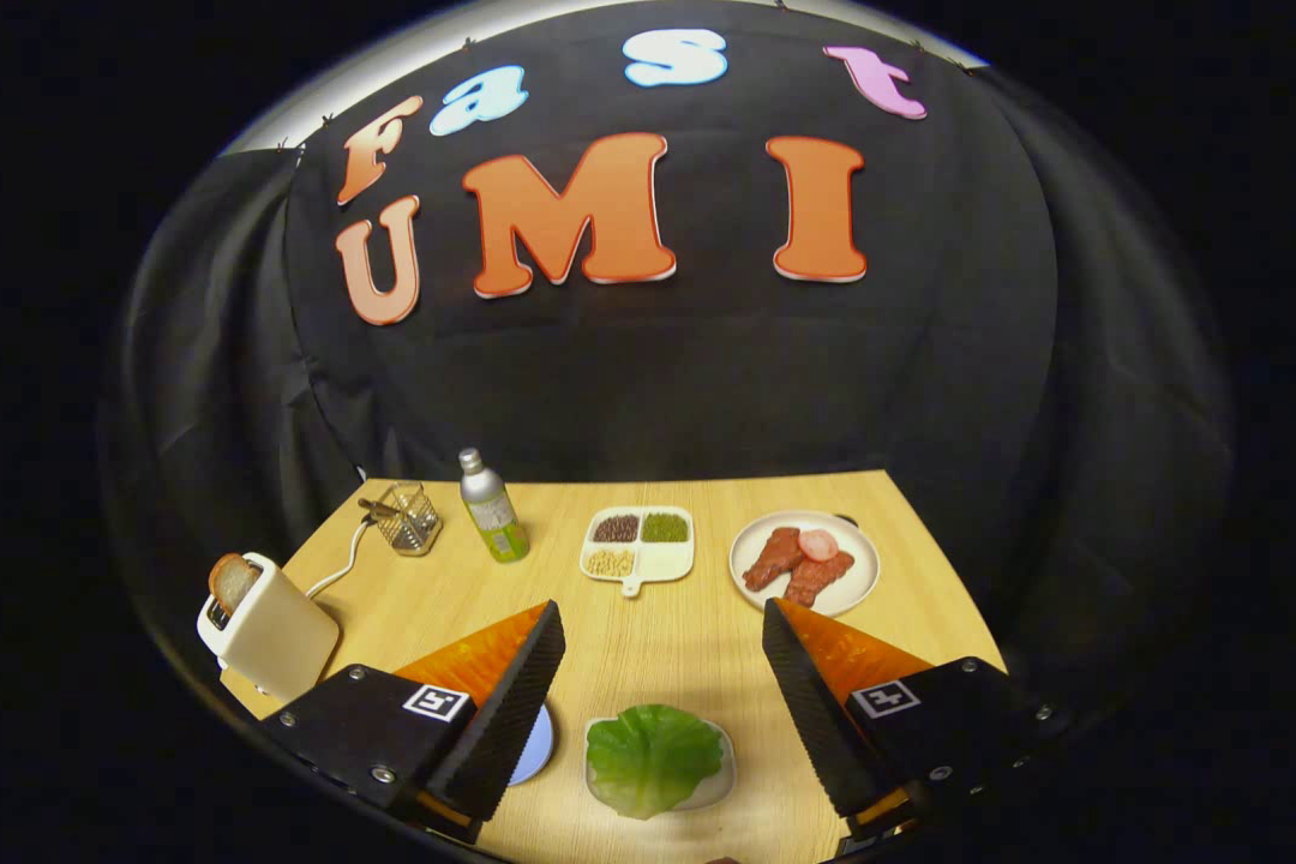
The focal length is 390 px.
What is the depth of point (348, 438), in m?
0.889
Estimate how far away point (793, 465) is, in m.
0.746
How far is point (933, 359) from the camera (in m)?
0.571
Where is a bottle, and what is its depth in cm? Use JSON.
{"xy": [492, 507], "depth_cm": 49.2}
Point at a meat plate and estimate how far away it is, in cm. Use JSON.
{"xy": [804, 562], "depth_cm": 48.0}
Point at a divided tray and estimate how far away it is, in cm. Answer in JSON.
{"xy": [640, 547], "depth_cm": 55.2}
